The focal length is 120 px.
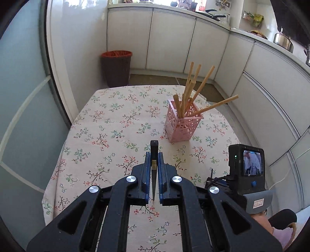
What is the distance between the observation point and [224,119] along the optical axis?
46.4 centimetres

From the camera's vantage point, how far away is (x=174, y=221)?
0.20 meters

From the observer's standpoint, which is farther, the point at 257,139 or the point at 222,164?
the point at 257,139

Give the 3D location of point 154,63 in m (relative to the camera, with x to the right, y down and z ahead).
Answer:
(-0.009, -0.641, 1.097)

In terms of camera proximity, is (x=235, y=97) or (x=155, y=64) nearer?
(x=235, y=97)

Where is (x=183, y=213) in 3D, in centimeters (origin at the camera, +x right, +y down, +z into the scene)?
(1.5, 4.7, 5.1)

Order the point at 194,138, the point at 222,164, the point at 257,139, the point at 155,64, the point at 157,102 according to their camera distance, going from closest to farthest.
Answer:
the point at 222,164
the point at 194,138
the point at 157,102
the point at 257,139
the point at 155,64

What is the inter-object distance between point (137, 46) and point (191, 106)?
96.9 centimetres

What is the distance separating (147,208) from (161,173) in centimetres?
19.2

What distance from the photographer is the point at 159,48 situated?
0.97 meters

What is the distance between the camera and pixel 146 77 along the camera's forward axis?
1164mm

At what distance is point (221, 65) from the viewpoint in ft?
3.47

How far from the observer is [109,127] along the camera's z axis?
357 mm

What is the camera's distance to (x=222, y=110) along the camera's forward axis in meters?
0.98

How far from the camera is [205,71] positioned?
45.71 inches

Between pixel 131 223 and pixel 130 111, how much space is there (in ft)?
1.13

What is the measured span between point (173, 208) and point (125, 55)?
3.103ft
